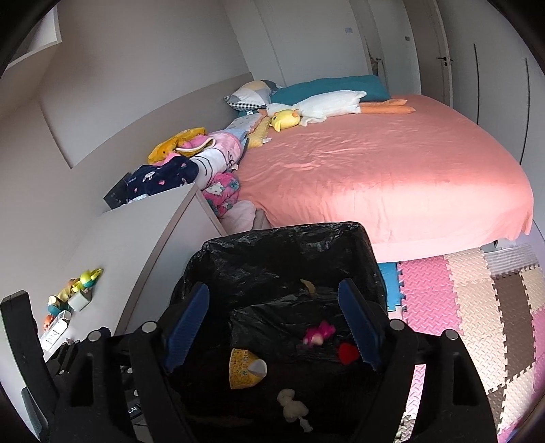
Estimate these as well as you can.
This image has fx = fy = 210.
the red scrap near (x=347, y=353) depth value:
341 millimeters
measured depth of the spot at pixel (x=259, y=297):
467 millimeters
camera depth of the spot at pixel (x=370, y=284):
249 millimeters
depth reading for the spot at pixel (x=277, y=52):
1957 millimeters
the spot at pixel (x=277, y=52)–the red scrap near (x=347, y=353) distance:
2985 millimeters
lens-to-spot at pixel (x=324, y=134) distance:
1092 millimeters
